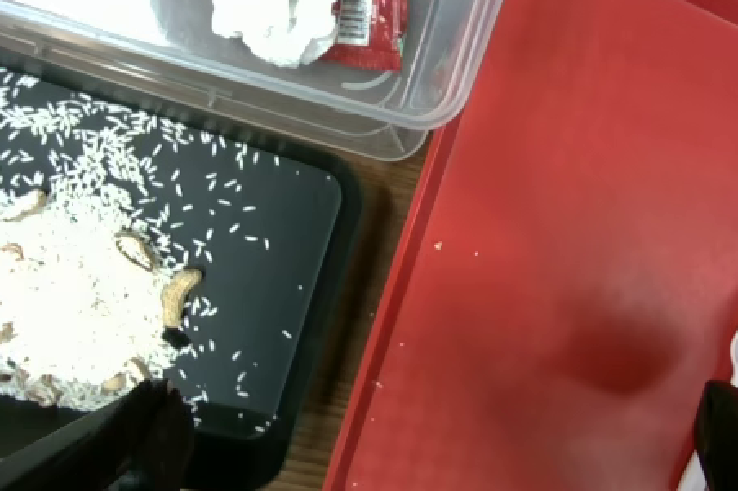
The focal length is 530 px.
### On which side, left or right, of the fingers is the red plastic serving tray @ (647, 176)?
right

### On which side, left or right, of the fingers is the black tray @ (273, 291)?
left

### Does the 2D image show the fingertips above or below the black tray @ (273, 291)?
below

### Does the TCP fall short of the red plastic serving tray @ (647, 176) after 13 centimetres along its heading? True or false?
true

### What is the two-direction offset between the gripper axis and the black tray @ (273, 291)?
left 97 millimetres, then down 96 millimetres

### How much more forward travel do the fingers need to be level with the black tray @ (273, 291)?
183 millimetres

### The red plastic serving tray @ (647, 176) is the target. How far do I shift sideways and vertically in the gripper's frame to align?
right 133 millimetres, then down 53 millimetres

